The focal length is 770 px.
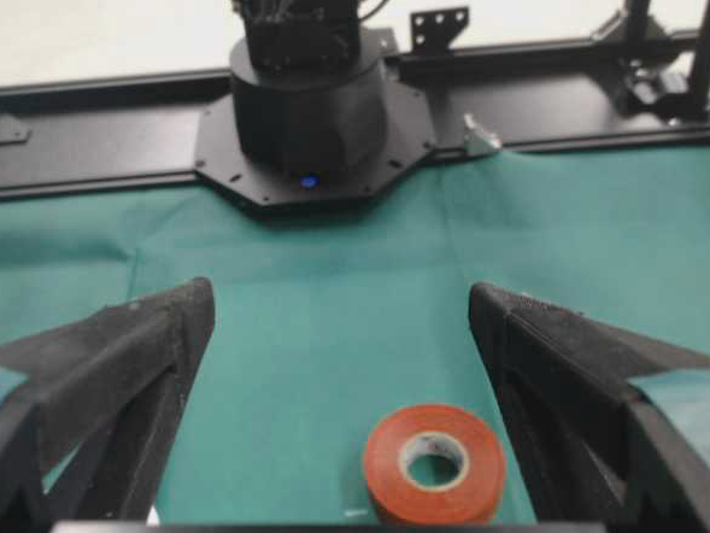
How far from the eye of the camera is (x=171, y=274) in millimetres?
560

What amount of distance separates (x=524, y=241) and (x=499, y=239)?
0.018m

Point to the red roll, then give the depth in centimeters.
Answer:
(434, 460), 42.5 centimeters

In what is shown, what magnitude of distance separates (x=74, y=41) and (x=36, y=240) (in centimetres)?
55.0

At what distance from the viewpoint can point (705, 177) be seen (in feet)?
1.993

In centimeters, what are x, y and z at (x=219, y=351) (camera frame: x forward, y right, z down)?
(49.8, -8.8, 5.5)

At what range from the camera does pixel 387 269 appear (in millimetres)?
548

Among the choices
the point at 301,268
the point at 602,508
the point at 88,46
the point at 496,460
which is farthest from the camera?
the point at 88,46

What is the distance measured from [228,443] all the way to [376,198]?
23.8 centimetres

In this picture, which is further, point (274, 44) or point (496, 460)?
point (274, 44)

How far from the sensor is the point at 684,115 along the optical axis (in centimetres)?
68.3

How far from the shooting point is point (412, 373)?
18.69 inches

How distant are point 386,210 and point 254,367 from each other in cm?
17.8

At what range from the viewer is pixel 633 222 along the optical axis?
1.887ft

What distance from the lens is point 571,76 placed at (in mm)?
744

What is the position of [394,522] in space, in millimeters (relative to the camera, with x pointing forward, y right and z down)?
(392, 20, 131)

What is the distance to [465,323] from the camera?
504mm

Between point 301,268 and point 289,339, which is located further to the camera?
point 301,268
